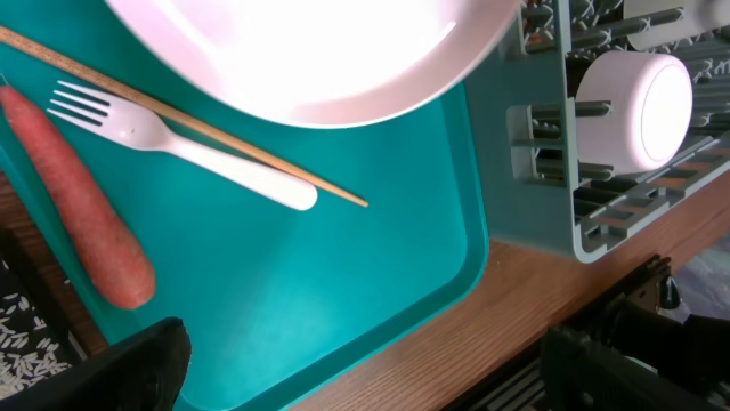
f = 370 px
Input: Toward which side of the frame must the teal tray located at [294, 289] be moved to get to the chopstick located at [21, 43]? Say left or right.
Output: left
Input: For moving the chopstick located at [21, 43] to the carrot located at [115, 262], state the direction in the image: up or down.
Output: down
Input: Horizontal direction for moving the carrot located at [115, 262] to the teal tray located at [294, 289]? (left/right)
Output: right
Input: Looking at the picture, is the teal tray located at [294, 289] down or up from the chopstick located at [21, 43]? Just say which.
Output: down
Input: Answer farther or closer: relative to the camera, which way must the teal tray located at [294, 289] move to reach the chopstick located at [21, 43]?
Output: closer
